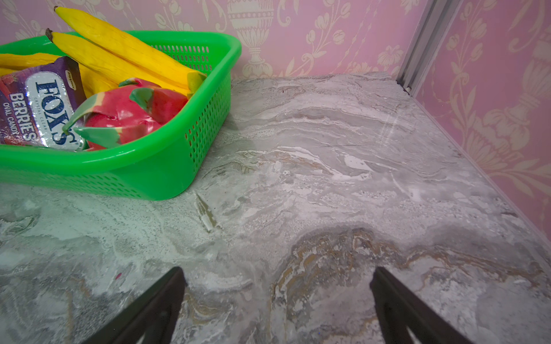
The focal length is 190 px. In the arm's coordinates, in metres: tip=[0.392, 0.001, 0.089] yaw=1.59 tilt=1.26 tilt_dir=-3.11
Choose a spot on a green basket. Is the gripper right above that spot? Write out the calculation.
Green basket: at (149, 166)
Where the gripper would land: (279, 314)
Gap right in the picture ≈ -0.110 m
Gap up in the picture ≈ 0.087 m
Picture right, in the arm's axes = (cos(yaw), sin(yaw)) = (cos(1.59), sin(1.59)) = (-0.019, 1.000)
Picture up, in the arm's axes = (-sin(yaw), cos(yaw)) = (-1.000, -0.019)
Move = gap right × picture right + gap up × picture up = -0.110 × (-0.019, 1.000) + 0.087 × (-1.000, -0.019) = (-0.085, -0.112) m
Target = tip + move = (0.392, 0.001) + (-0.085, -0.112) = (0.307, -0.111) m
Distance to move = √((-0.085)² + (-0.112)²) = 0.141 m
Lined up (within 0.02 m)? 0.141 ≥ 0.02, so no
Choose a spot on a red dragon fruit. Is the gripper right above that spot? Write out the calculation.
Red dragon fruit: at (128, 113)
Where the gripper would land: (279, 314)
Gap right in the picture ≈ -0.137 m
Gap up in the picture ≈ 0.125 m
Picture right, in the arm's axes = (cos(yaw), sin(yaw)) = (cos(1.59), sin(1.59)) = (-0.019, 1.000)
Picture up, in the arm's axes = (-sin(yaw), cos(yaw)) = (-1.000, -0.019)
Move = gap right × picture right + gap up × picture up = -0.137 × (-0.019, 1.000) + 0.125 × (-1.000, -0.019) = (-0.122, -0.139) m
Target = tip + move = (0.392, 0.001) + (-0.122, -0.139) = (0.270, -0.138) m
Distance to move = √((-0.122)² + (-0.139)²) = 0.185 m
Lined up (within 0.02 m)? 0.185 ≥ 0.02, so no
